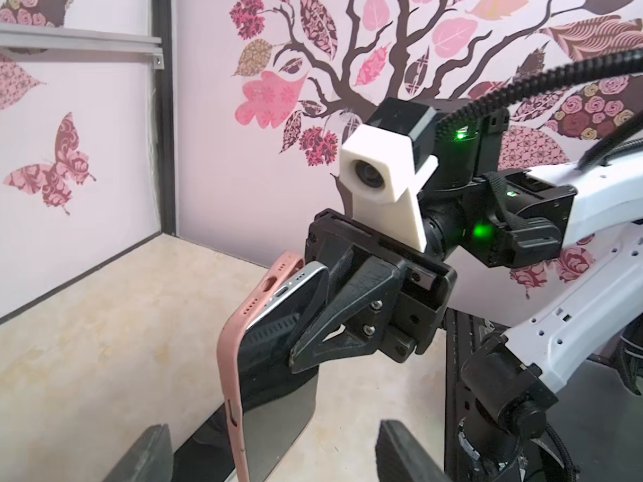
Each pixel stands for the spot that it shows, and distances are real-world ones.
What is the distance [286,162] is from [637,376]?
754 millimetres

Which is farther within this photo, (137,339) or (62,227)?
(62,227)

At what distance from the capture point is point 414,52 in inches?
26.16

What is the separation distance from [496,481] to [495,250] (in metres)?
0.322

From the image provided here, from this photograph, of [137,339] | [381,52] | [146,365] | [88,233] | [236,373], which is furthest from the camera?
[88,233]

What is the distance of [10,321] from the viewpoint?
539 mm

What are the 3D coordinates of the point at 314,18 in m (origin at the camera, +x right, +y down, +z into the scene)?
(-0.019, -0.400, 0.689)

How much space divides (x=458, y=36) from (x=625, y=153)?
37.8 centimetres

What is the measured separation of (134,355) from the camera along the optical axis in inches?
20.99

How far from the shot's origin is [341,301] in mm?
210

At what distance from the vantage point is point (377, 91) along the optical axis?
2.302ft

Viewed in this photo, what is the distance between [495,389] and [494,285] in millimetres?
370

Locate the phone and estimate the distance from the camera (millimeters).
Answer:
(273, 423), 206 millimeters

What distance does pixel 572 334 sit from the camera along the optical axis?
0.427 metres

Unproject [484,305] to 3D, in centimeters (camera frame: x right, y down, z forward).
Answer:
(33.0, 12.6, 79.6)

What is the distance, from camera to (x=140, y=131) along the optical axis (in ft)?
2.666

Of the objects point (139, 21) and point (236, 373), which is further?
point (139, 21)

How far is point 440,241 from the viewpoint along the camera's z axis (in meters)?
0.287
